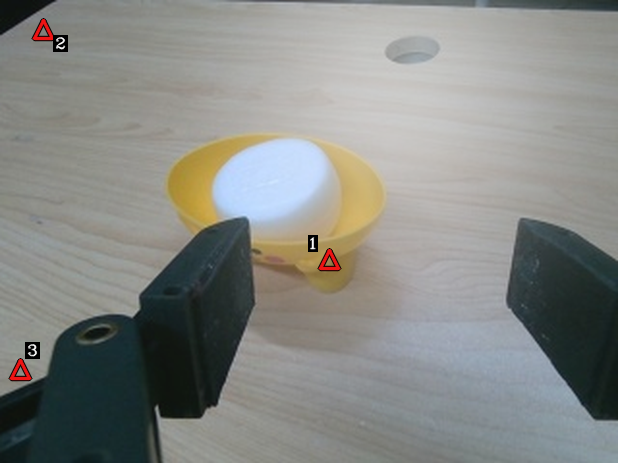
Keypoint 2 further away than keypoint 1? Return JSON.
{"answer": true}

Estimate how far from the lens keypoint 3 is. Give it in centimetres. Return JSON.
{"answer_cm": 25.3}

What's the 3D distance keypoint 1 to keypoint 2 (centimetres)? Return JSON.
{"answer_cm": 57.5}

